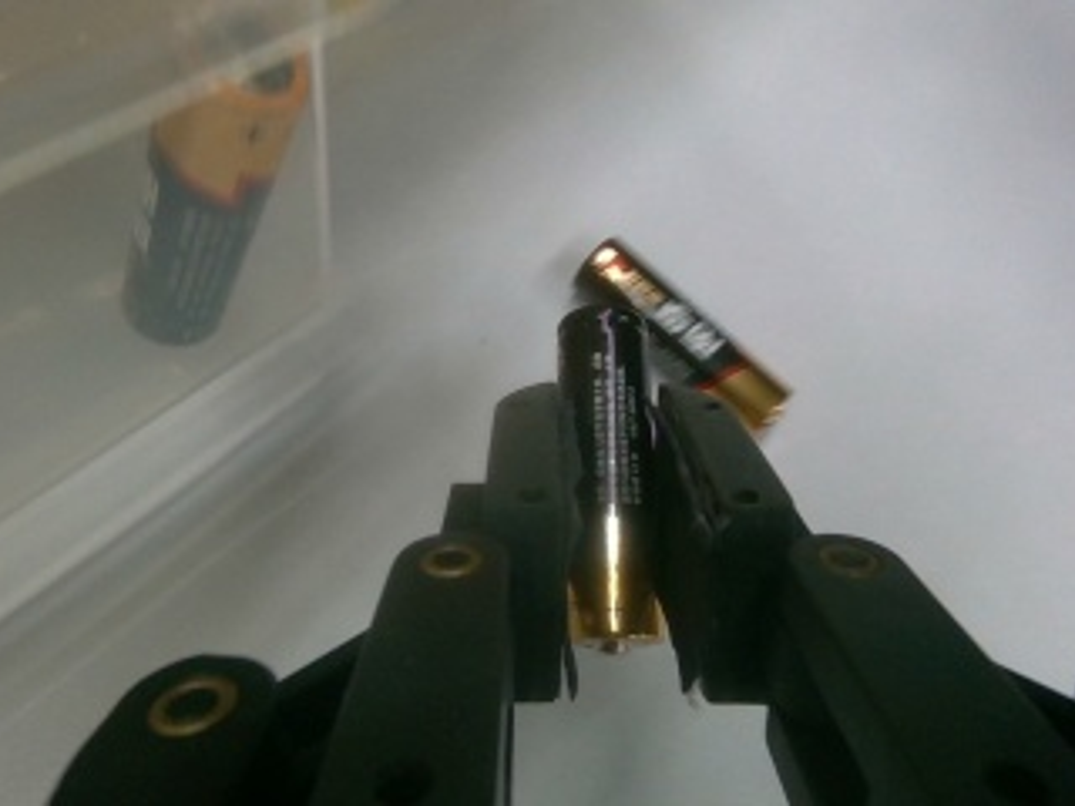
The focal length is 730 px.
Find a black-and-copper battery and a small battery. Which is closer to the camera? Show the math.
Black-and-copper battery: at (619, 277), depth: about 14.8 cm
Small battery: at (599, 330), depth: about 11.1 cm
Comparison: 11.1 < 14.8
Closer to the camera: small battery
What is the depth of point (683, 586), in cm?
8.4
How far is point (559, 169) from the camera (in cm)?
17.3
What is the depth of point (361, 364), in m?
0.143
